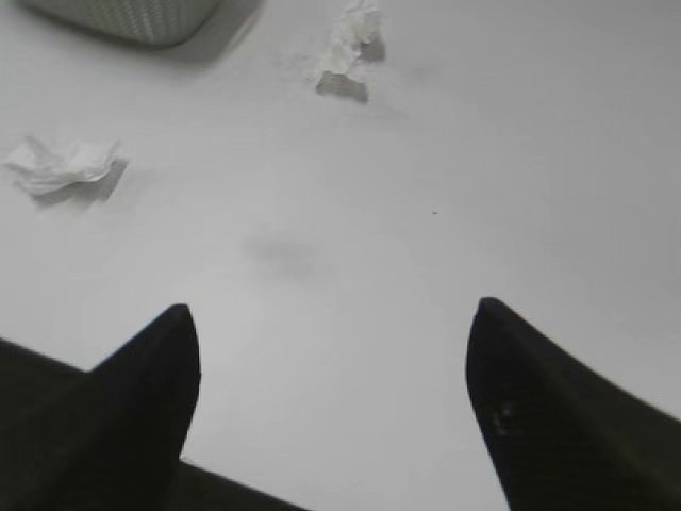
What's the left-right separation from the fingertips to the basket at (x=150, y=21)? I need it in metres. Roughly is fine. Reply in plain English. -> Centering the tool tip on the basket at (x=150, y=21) calls for a sideways translation of 0.14 metres left.
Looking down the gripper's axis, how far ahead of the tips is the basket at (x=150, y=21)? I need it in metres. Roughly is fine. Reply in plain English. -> For the fingertips to be even with the basket at (x=150, y=21), the arm must advance 0.36 metres.
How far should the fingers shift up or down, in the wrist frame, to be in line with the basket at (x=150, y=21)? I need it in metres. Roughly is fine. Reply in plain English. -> According to the wrist camera, the basket at (x=150, y=21) sits relative to the claw's center line at 0.05 metres up.
